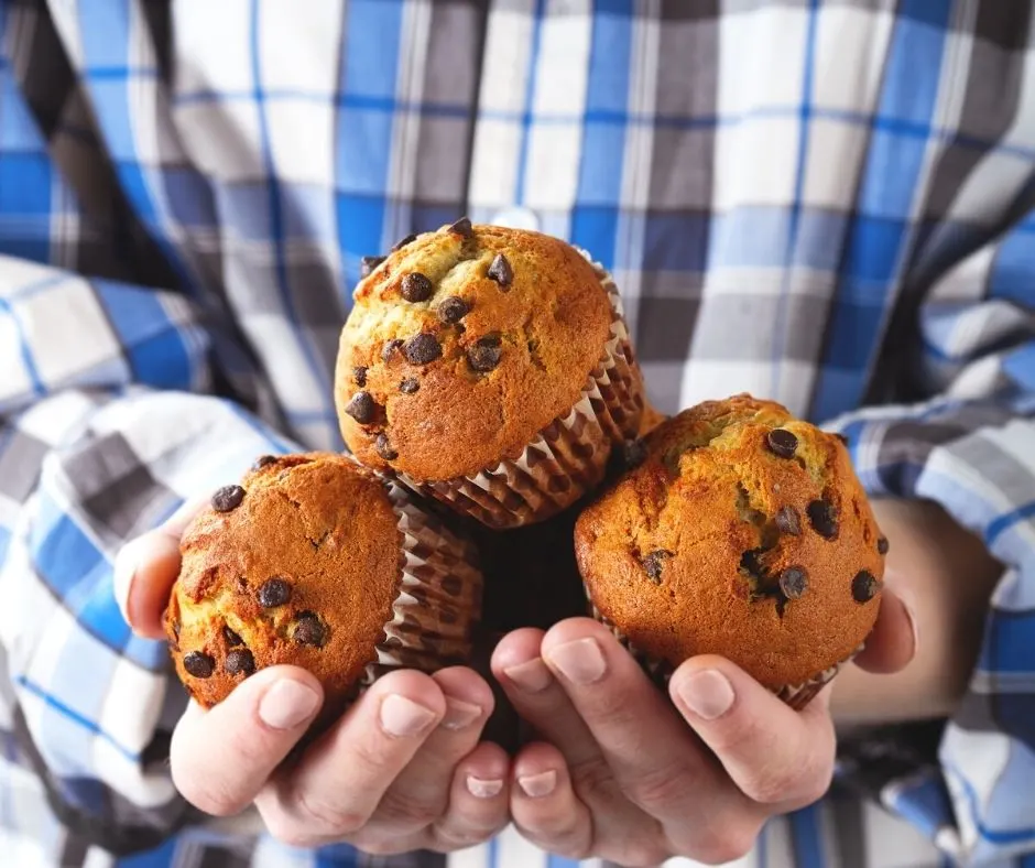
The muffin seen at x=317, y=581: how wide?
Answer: 7 cm.
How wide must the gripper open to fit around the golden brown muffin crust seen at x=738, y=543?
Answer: 7 cm.
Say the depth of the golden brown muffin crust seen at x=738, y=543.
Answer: 31 cm.
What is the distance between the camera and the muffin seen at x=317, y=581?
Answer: 32 cm.
